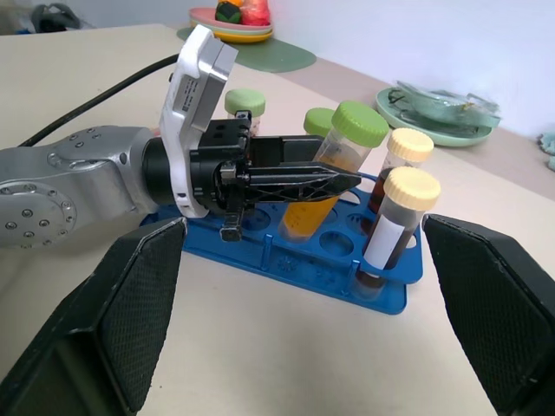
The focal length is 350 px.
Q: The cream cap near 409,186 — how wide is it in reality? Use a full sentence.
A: From the image, the width of the cream cap near 409,186 is estimated at 3.2 cm.
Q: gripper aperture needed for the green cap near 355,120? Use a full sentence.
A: To fit around the green cap near 355,120, the fingers should spread 3.2 cm.
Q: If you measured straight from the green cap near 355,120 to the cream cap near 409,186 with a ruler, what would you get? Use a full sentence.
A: The green cap near 355,120 and the cream cap near 409,186 sit about 5.4 cm from each other.
